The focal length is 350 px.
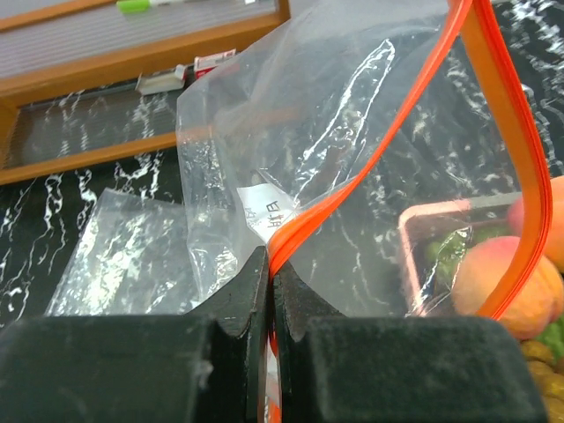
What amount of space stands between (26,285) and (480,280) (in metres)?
0.51

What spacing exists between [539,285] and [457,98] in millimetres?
313

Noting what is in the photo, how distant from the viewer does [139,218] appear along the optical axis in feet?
1.47

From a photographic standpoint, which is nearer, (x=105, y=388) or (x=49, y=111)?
(x=105, y=388)

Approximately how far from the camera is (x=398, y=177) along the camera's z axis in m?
0.42

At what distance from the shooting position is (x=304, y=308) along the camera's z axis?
83 millimetres

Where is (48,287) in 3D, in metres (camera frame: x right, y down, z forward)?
(-0.287, 0.093, 0.433)

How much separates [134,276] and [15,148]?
343mm

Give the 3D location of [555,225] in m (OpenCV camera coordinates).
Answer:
(0.203, 0.008, 0.247)

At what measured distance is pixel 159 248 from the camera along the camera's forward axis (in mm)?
430

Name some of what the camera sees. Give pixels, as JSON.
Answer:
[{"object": "zip-top bag", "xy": [336, 115]}]

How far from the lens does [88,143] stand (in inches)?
21.11

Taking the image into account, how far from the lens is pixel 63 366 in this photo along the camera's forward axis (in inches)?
1.19

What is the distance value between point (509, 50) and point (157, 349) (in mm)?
617

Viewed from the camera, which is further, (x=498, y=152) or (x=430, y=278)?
(x=498, y=152)

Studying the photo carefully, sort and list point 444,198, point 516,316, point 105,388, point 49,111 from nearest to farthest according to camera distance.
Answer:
point 105,388
point 516,316
point 444,198
point 49,111

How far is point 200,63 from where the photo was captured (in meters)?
0.55

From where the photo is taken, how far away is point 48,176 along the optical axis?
0.52m
